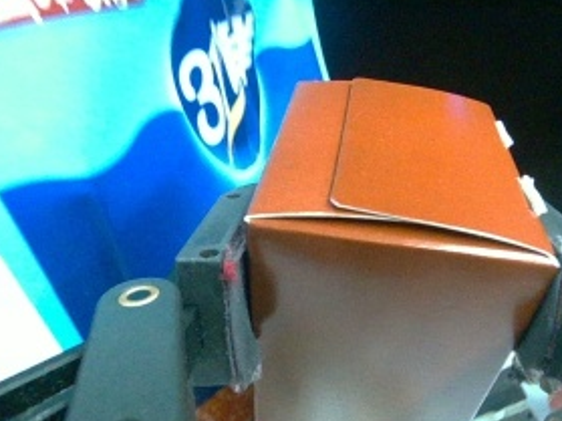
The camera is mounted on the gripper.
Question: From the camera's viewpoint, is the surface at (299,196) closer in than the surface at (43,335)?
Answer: Yes

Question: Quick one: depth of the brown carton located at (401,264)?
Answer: 75 millimeters

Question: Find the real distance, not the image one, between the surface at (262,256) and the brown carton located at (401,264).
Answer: 24 millimeters

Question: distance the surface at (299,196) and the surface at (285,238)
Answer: 10 millimeters

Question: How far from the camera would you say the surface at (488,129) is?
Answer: 113 millimeters

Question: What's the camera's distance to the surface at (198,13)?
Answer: 138 millimeters

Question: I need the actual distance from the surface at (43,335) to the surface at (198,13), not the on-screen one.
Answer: 264 millimeters

